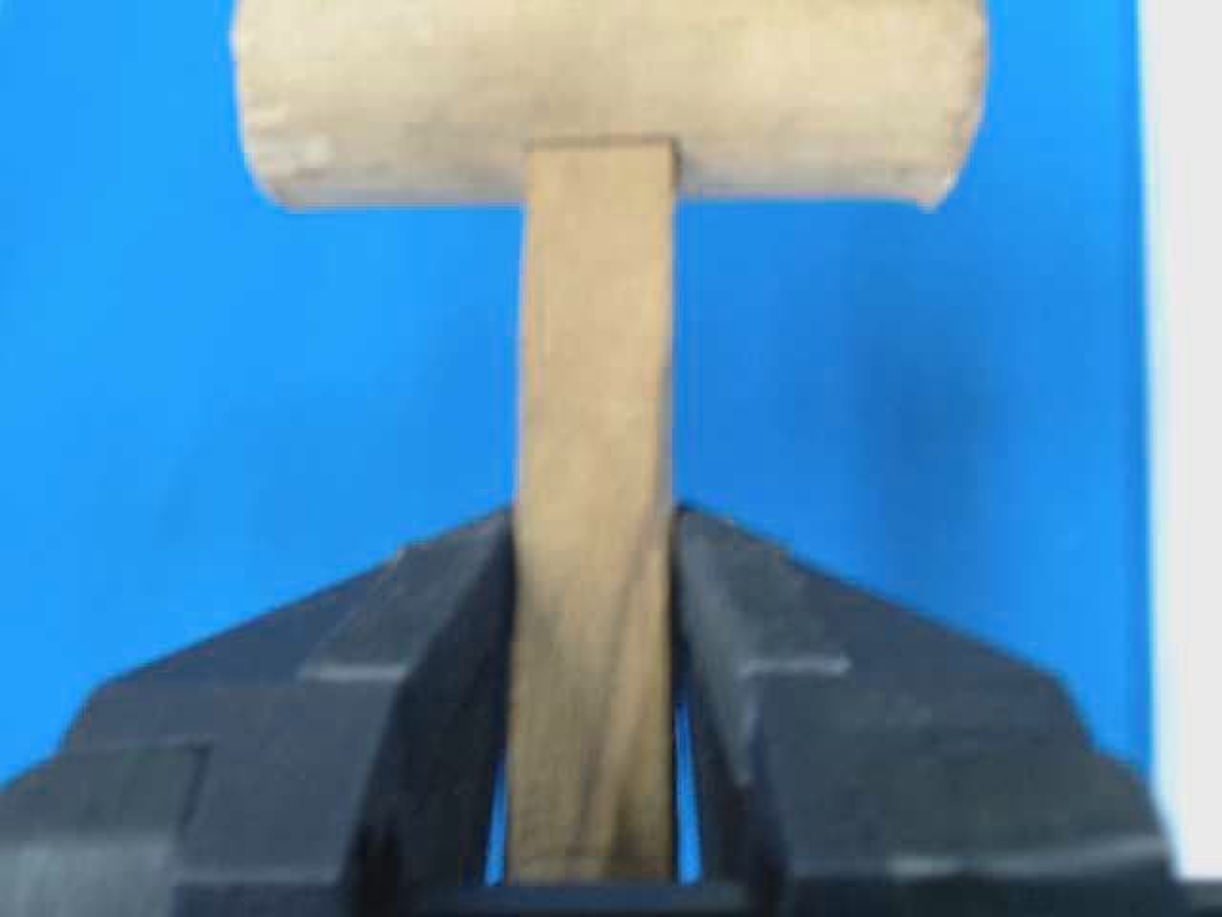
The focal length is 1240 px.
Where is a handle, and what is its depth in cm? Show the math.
Position in the image: (594, 383)
Edge pixels: (513, 510), (672, 511)
Size in pixels = √((672 - 513)² + (511 - 510)²) = 159 px
Actual size ≈ 1.7 cm
Depth = focal length · actual size / size in pixels = 1240 · 1.7 / 159 = 13.3 cm
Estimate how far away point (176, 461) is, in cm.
26.1
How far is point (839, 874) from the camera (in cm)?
6.0
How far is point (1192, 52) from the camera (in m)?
0.271
